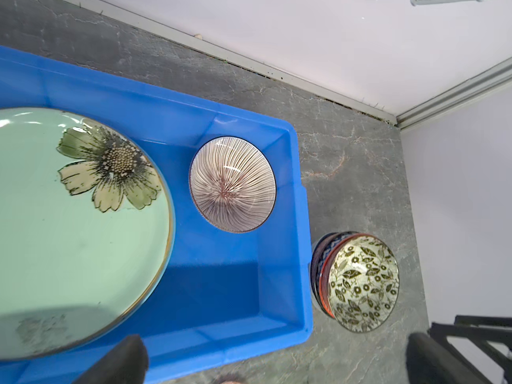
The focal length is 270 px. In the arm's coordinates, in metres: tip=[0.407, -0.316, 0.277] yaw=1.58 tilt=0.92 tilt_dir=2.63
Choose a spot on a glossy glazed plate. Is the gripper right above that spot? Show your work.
Glossy glazed plate: at (8, 233)
Going straight down, the gripper lands at: (142, 308)
Error right in the picture ~ -0.117 m
Error up in the picture ~ 0.063 m
Picture right, in the arm's axes = (cos(yaw), sin(yaw)) = (cos(1.58), sin(1.58)) = (-0.009, 1.000)
Picture up, in the arm's axes = (-sin(yaw), cos(yaw)) = (-1.000, -0.009)
Move = error right * picture right + error up * picture up = -0.117 * (-0.009, 1.000) + 0.063 * (-1.000, -0.009) = (-0.062, -0.118) m
Target = tip + move = (0.407, -0.316) + (-0.062, -0.118) = (0.345, -0.434) m
Length of the move = sqrt((-0.062)**2 + (-0.118)**2) = 0.133 m
Lined up (within 0.02 m)? 0.133 >= 0.02, so no
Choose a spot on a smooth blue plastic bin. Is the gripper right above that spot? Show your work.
Smooth blue plastic bin: at (214, 290)
Going straight down, the gripper lands at: (142, 308)
Error right in the picture ~ 0.083 m
Error up in the picture ~ 0.017 m
Picture right, in the arm's axes = (cos(yaw), sin(yaw)) = (cos(1.58), sin(1.58)) = (-0.009, 1.000)
Picture up, in the arm's axes = (-sin(yaw), cos(yaw)) = (-1.000, -0.009)
Move = error right * picture right + error up * picture up = 0.083 * (-0.009, 1.000) + 0.017 * (-1.000, -0.009) = (-0.018, 0.083) m
Target = tip + move = (0.407, -0.316) + (-0.018, 0.083) = (0.389, -0.233) m
Length of the move = sqrt((-0.018)**2 + 0.083**2) = 0.085 m
Lined up (within 0.02 m)? 0.085 >= 0.02, so no
